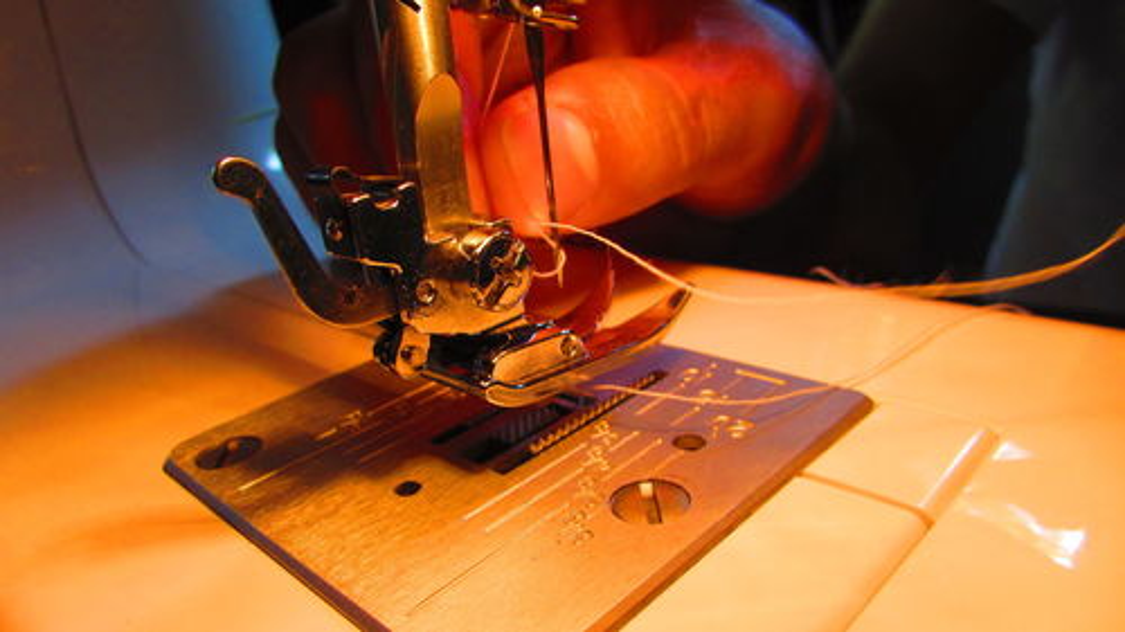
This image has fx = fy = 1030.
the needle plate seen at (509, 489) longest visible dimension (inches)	3.2
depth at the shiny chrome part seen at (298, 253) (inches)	4.1
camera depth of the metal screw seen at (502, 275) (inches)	4.4
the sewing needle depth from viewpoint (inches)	4.9
